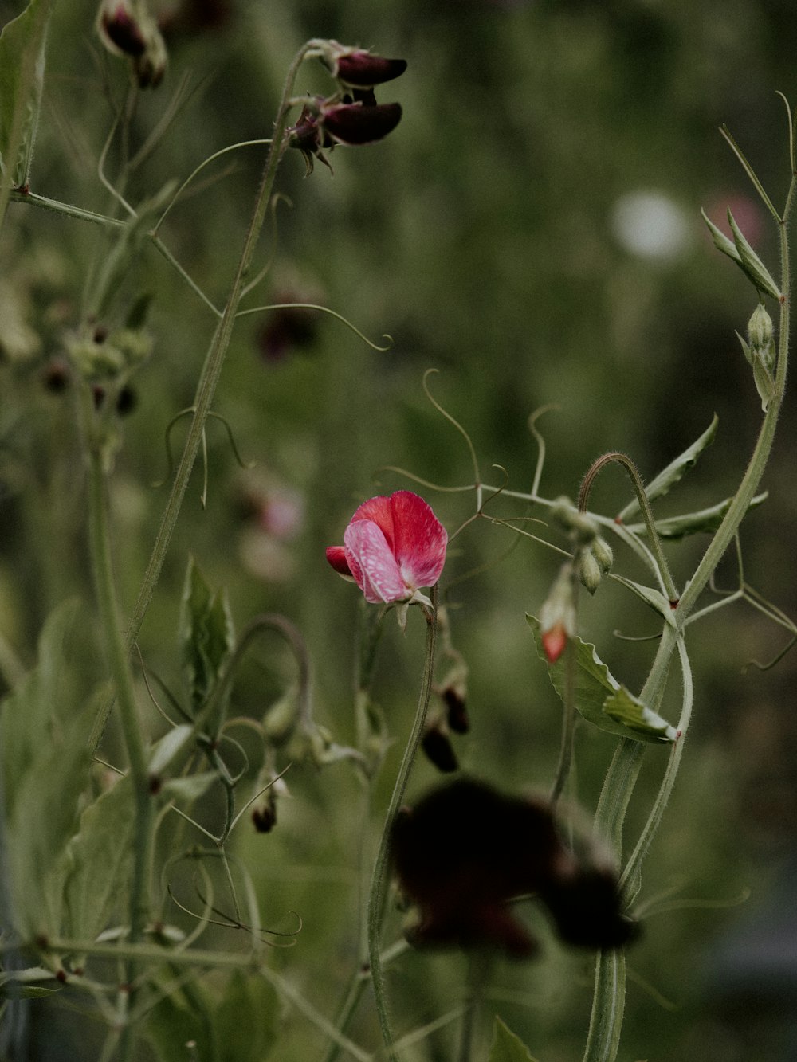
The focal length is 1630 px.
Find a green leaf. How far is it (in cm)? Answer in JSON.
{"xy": [100, 861], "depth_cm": 38.8}
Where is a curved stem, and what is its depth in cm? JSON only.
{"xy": [212, 375], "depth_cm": 40.2}
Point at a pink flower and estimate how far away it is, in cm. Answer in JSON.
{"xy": [392, 548], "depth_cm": 43.3}
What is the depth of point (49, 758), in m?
0.35
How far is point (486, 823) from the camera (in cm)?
33.6
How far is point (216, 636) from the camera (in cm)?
40.3
